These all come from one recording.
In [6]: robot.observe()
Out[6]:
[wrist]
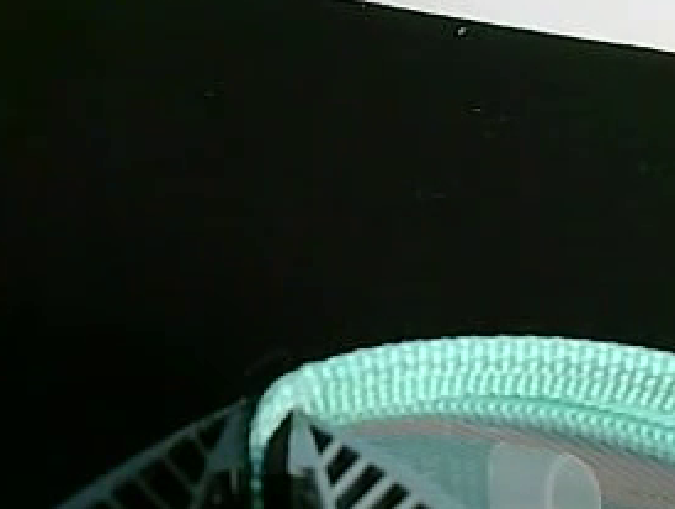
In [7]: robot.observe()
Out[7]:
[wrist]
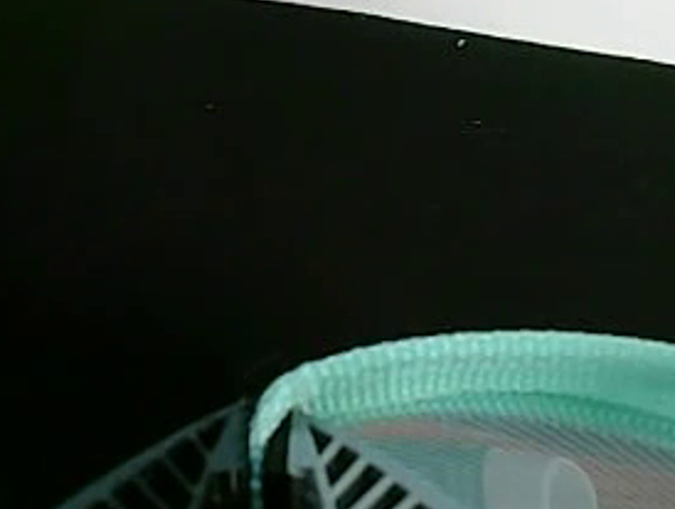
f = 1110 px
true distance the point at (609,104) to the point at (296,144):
8.0 cm
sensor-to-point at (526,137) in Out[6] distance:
27.9 cm
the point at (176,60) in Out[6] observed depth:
26.4 cm
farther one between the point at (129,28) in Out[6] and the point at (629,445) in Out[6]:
the point at (129,28) in Out[6]
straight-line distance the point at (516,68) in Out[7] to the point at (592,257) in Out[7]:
5.1 cm
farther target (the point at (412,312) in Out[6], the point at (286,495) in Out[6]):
the point at (412,312) in Out[6]
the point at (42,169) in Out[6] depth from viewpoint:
25.8 cm
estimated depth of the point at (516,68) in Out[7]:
27.7 cm
